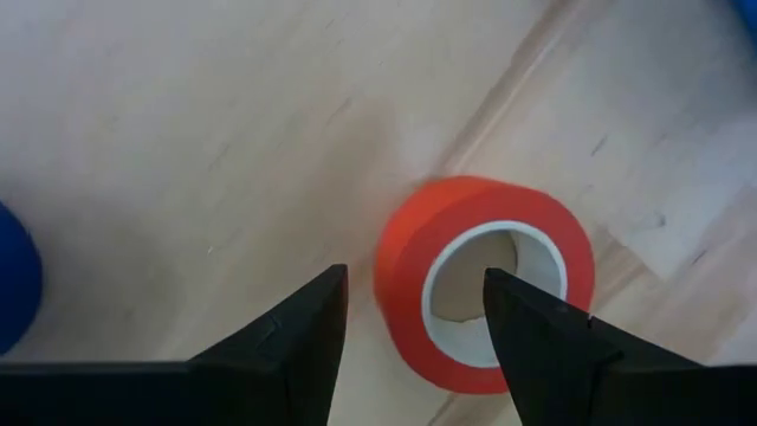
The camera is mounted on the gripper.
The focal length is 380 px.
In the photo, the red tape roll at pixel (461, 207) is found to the right of the gripper.
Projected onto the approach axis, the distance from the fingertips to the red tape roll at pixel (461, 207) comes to 16 mm.
